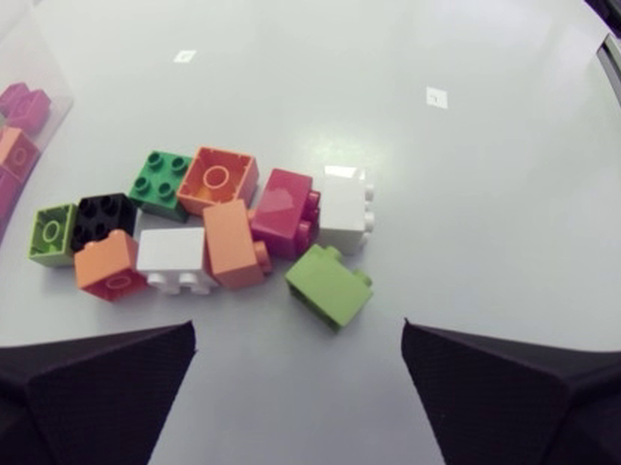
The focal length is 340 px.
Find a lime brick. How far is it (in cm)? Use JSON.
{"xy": [329, 284], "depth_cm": 13.3}
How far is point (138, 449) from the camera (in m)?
0.07
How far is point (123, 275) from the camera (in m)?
0.15
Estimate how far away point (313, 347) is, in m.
0.15
